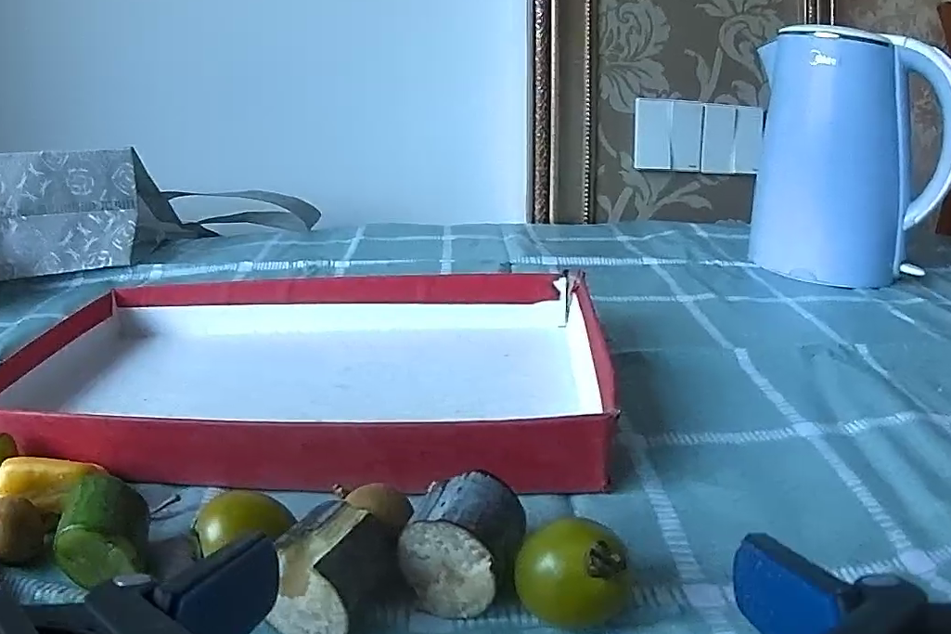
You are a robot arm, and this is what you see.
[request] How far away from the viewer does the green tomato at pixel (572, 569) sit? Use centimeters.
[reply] 18.7 centimeters
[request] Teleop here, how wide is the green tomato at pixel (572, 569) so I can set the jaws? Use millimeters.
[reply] 34 millimeters
